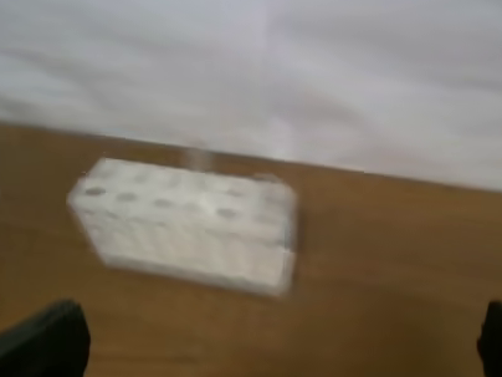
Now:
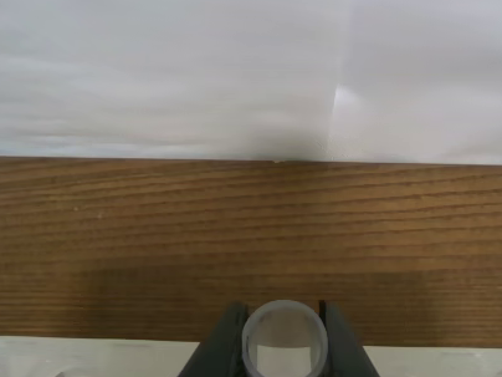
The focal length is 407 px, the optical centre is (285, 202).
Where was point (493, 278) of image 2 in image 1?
[338, 219]
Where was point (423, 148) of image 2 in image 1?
[322, 158]
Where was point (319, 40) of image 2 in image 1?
[263, 95]
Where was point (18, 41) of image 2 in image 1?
[136, 83]
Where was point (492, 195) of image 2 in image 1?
[355, 187]
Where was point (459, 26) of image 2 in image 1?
[323, 95]
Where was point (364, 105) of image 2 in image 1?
[288, 130]
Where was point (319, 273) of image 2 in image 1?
hidden
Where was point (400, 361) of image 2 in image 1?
[241, 189]
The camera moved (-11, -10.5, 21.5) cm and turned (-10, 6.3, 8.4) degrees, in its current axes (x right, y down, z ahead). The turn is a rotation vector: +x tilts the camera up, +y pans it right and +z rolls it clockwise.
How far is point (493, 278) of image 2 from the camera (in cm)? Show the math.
In image 1: (338, 219)
Lens distortion: small
With the camera's turn undone = (338, 219) rotated by (10, -6.3, -8.4) degrees = (290, 143)
Parallax in x = 290 − 493 = -203 px
Pixels from centre = 290 − 285 = 5 px
Depth = (focal length × move right − pixels from centre × move ahead) ÷ parallax = (407 × (-11) − 5 × 21.5) ÷ (-203) = (-4477 − 107.5) ÷ (-203) = -4584.5 ÷ (-203) = 22.6 cm
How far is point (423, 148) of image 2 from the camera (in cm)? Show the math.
In image 1: (322, 158)
Lens distortion: small
With the camera's turn undone = (322, 158) rotated by (10, -6.3, -8.4) degrees = (265, 83)
Parallax in x = 265 − 423 = -158 px
Pixels from centre = 265 − 285 = -20 px
Depth = (focal length × move right − pixels from centre × move ahead) ÷ parallax = (407 × (-11) − (-20) × 21.5) ÷ (-158) = (-4477 − (-430)) ÷ (-158) = -4047 ÷ (-158) = 25.6 cm
